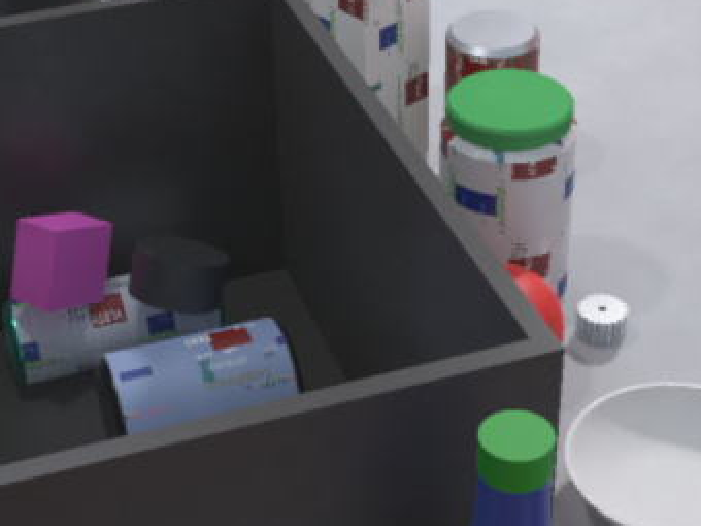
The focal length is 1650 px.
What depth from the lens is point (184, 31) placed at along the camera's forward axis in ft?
3.30

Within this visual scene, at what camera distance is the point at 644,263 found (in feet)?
3.73

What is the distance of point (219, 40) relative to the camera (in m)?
1.02

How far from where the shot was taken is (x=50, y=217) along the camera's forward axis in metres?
1.00

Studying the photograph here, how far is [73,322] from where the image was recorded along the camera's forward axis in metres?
1.01

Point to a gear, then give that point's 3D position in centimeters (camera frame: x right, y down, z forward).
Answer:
(601, 320), at (15.9, 3.7, 105.1)

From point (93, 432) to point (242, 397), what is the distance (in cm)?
11.7

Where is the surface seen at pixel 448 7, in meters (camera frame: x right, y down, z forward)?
(0.086, -0.224, 1.452)

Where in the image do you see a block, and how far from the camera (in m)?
[60, 260], 0.978 m

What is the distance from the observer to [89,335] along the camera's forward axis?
1014 mm

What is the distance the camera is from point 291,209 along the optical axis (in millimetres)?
1078

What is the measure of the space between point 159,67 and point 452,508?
0.39 meters

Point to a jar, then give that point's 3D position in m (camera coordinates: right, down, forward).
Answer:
[514, 166], at (0.099, -0.059, 1.007)

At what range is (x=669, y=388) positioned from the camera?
3.224 feet

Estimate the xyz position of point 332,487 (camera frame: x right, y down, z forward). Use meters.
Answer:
(-0.008, 0.097, 0.709)
